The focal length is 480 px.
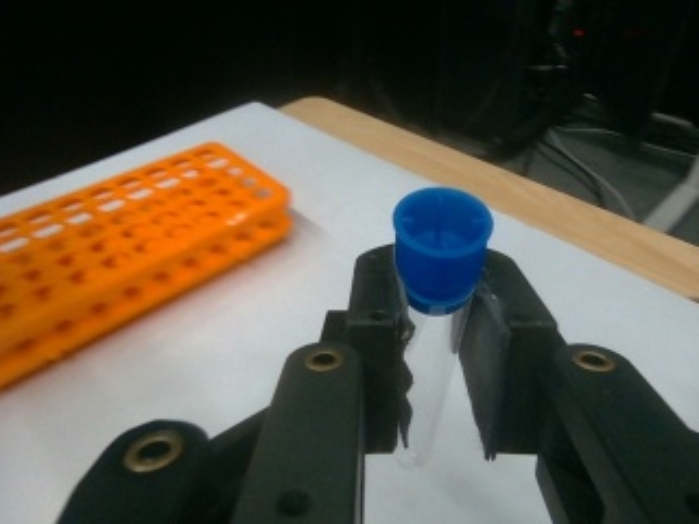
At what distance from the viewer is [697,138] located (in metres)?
1.744

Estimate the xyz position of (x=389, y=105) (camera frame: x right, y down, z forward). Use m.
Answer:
(0.143, -0.542, 1.638)

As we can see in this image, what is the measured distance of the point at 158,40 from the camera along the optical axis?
1.085 m

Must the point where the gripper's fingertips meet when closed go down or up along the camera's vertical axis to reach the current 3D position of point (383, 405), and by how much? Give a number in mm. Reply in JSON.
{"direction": "down", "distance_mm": 18}

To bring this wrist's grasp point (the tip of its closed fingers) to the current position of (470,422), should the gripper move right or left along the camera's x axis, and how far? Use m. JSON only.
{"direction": "right", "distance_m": 0.053}

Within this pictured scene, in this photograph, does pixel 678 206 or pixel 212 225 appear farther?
pixel 678 206

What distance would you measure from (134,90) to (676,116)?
6.330ft

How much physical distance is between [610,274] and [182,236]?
31.7cm

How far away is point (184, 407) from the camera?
0.290m

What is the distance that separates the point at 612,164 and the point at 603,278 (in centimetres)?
155.2

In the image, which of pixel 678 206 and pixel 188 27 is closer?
pixel 188 27

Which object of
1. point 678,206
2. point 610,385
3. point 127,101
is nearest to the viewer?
point 610,385

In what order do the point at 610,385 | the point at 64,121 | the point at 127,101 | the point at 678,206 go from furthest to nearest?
the point at 678,206
the point at 127,101
the point at 64,121
the point at 610,385

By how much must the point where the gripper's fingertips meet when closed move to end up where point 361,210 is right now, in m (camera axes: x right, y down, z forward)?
(-0.005, -0.053, 0.319)

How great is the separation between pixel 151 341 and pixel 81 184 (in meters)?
0.246

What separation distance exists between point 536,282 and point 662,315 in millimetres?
88

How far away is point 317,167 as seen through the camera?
492 millimetres

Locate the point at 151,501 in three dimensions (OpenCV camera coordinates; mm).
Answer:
(-21, 25, 52)

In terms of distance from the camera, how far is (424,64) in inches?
59.71

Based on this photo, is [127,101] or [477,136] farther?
[477,136]

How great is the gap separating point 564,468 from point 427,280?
0.036 meters

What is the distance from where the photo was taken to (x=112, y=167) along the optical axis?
1.693ft

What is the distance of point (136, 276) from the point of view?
31.8 cm

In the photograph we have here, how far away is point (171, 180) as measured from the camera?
0.404 m

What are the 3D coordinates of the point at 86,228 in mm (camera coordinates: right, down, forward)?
(-187, -24, 352)

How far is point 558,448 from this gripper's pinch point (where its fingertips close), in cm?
4.9

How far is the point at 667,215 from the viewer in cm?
135.8
